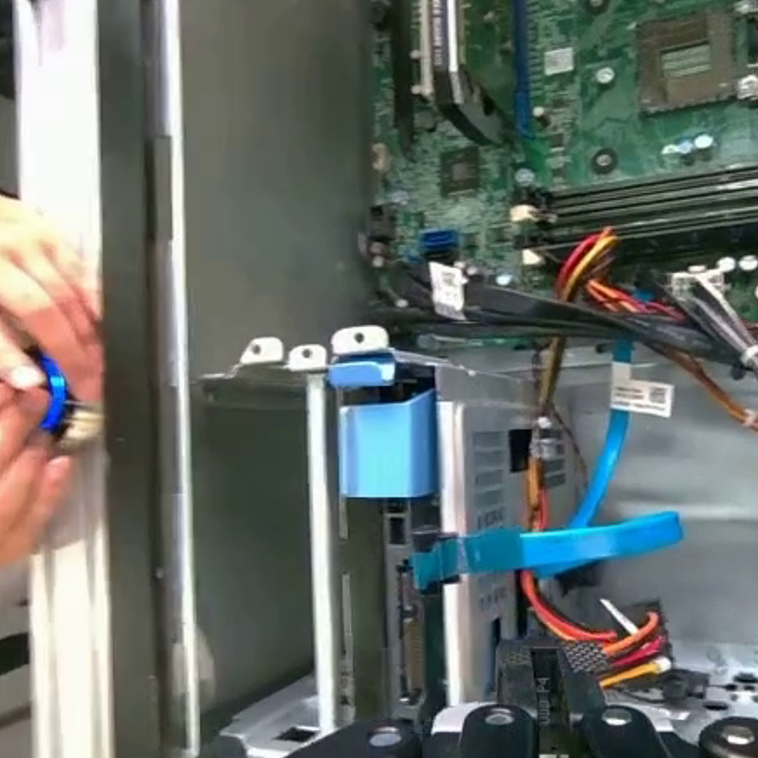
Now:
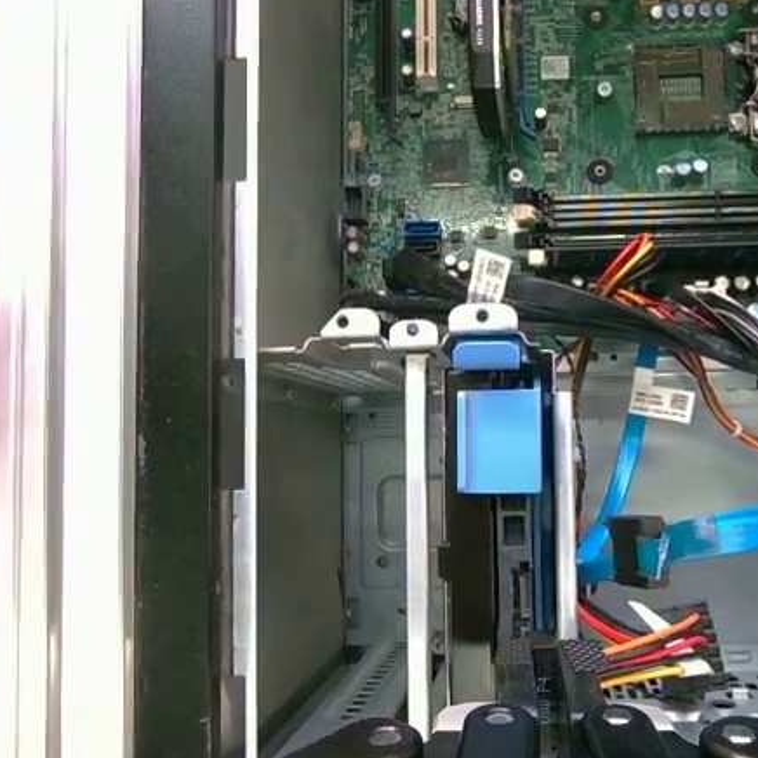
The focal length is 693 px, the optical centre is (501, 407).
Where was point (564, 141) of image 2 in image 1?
[569, 135]
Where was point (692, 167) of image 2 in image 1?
[694, 145]
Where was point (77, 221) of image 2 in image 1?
hidden
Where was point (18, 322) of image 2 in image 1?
hidden
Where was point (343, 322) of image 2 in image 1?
[257, 350]
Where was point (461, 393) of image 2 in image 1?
[344, 409]
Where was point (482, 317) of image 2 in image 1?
[359, 338]
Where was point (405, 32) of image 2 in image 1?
[414, 53]
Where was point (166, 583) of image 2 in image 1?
[123, 567]
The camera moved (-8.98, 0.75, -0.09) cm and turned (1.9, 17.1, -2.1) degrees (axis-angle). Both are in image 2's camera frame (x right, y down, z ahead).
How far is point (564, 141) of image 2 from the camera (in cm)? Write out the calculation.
Match in image 1: (569, 135)
Lens distortion: small
Without the rotation = (569, 135) rotated by (-1.9, -17.1, 2.1) degrees = (370, 157)
Disparity in x = 370 - 564 = -194 px
Pixels from centre = 370 - 501 = -131 px
Depth = (focal length * move right - pixels from centre * move ahead) / disparity = (693 * (-8.98) - (-131) * (-0.09)) / (-194) = (-6223.14 - 11.79) / (-194) = -6234.93 / (-194) = 32.1 cm
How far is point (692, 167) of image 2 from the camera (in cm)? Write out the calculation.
Match in image 1: (694, 145)
Lens distortion: small
Without the rotation = (694, 145) rotated by (-1.9, -17.1, 2.1) degrees = (490, 184)
Disparity in x = 490 - 692 = -202 px
Pixels from centre = 490 - 501 = -11 px
Depth = (focal length * move right - pixels from centre * move ahead) / disparity = (693 * (-8.98) - (-11) * (-0.09)) / (-202) = (-6223.14 - 0.99) / (-202) = -6224.13 / (-202) = 30.8 cm
